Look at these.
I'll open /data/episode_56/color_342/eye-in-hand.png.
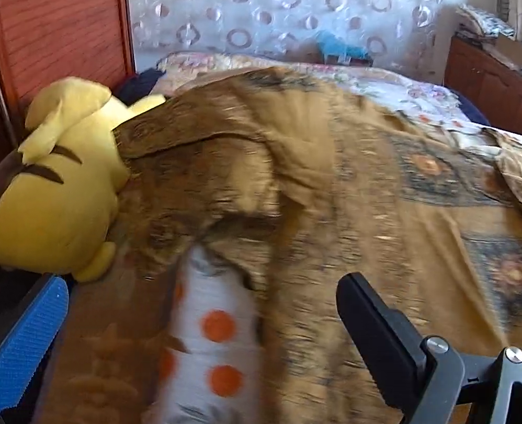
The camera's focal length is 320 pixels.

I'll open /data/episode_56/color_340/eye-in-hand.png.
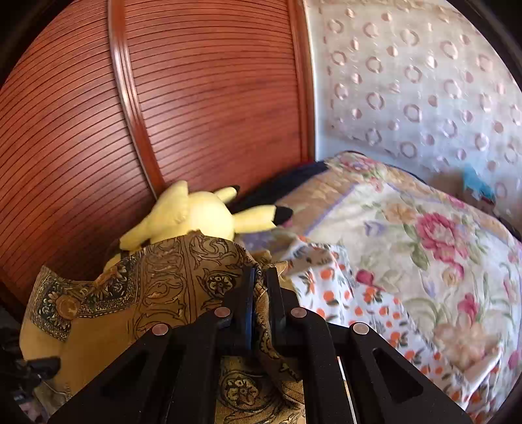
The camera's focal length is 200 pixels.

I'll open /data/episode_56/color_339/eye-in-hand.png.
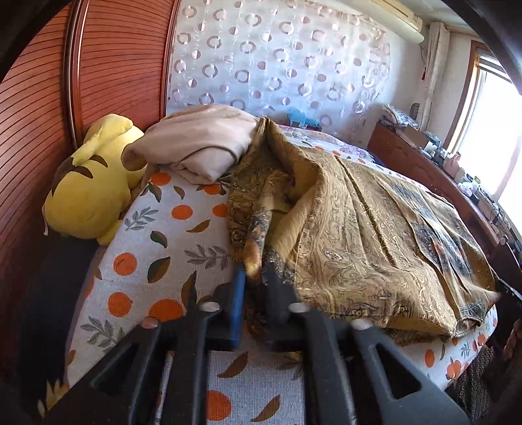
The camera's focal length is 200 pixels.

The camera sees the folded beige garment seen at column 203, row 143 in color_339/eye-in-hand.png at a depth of 20.8cm.
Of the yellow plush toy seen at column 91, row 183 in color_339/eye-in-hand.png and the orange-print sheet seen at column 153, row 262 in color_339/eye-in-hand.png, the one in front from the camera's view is the orange-print sheet.
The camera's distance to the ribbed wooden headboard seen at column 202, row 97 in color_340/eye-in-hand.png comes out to 51.2cm.
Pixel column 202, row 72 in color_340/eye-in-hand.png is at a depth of 46.1cm.
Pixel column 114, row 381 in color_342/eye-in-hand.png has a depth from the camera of 33.9cm.
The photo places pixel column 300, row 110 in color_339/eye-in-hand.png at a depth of 183.9cm.
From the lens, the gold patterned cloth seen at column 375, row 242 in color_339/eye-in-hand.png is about 19.2cm away.
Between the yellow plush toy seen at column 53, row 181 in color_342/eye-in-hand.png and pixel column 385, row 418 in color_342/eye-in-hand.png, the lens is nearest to pixel column 385, row 418 in color_342/eye-in-hand.png.
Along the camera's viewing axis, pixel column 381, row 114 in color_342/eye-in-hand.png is 36.2cm out.
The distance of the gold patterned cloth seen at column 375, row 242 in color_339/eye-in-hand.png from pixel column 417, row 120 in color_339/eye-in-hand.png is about 237.0cm.
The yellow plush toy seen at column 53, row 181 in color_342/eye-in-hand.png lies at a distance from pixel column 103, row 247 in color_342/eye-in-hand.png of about 13.6cm.
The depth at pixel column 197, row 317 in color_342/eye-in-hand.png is 17.6cm.
